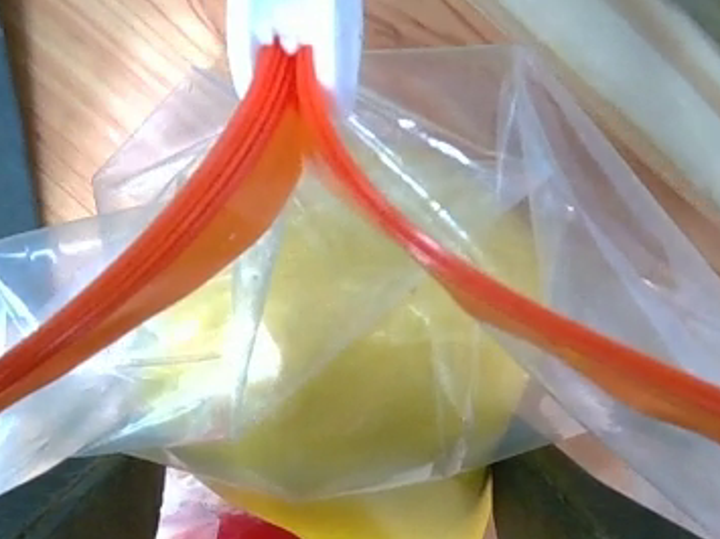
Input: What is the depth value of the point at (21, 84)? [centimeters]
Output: ~19.9 cm
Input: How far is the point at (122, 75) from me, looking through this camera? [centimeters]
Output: ~19.3 cm
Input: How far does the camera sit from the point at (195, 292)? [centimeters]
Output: ~10.7 cm
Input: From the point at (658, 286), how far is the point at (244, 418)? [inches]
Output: ~3.7 in
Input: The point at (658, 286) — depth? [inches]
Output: ~6.3 in
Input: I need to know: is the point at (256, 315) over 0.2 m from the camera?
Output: Nope
